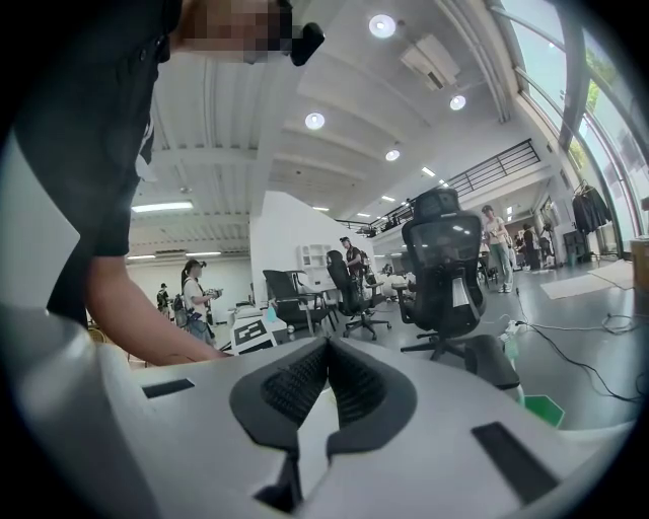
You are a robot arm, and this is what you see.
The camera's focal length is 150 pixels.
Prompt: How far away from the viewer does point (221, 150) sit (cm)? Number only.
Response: 151.0

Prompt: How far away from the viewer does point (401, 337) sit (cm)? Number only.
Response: 159.8

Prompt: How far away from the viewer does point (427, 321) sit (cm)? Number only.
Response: 77.7

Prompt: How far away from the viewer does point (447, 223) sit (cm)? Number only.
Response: 72.0

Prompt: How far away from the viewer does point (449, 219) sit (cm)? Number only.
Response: 71.0

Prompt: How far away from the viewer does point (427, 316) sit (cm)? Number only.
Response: 78.0

